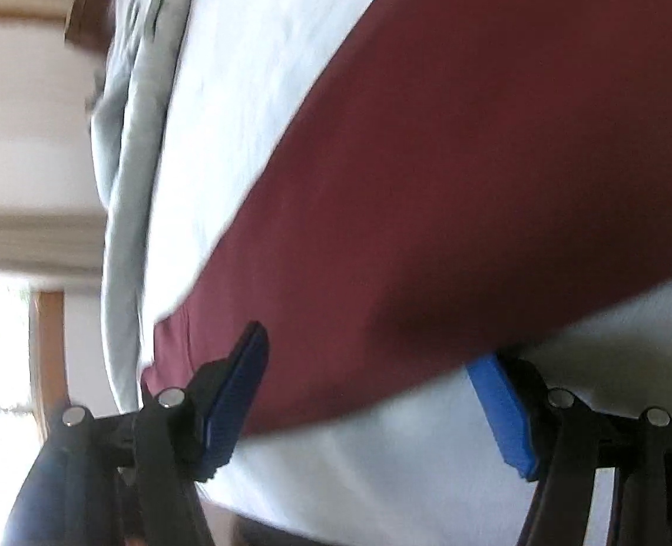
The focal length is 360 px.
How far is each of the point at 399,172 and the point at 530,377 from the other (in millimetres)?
85

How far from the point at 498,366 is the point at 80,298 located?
1887 mm

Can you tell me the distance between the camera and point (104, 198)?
1234 millimetres

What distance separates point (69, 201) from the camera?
1.56 m

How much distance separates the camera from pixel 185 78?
2.189 ft

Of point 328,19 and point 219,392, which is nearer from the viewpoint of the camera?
point 219,392

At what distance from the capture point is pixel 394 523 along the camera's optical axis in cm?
13.8

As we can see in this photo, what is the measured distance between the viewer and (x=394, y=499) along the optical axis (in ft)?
0.46

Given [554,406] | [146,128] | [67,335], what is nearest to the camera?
[554,406]

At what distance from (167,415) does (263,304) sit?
145mm

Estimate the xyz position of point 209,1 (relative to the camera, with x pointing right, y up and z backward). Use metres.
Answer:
(-0.304, 0.597, -0.608)

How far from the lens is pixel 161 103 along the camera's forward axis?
0.88 m

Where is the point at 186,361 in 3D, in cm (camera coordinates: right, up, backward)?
(-17.0, -10.3, -37.8)

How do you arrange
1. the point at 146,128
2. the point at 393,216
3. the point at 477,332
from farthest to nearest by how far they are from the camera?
1. the point at 146,128
2. the point at 393,216
3. the point at 477,332

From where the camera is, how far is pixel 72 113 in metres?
1.71

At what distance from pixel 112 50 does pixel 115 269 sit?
0.89 m

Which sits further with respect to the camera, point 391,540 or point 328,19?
point 328,19

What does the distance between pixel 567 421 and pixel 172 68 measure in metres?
1.17

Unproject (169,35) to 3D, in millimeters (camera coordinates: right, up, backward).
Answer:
(-538, 714, -854)

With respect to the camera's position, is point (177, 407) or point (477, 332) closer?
point (177, 407)

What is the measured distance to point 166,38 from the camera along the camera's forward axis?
85.4cm

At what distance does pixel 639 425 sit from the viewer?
2.27 inches
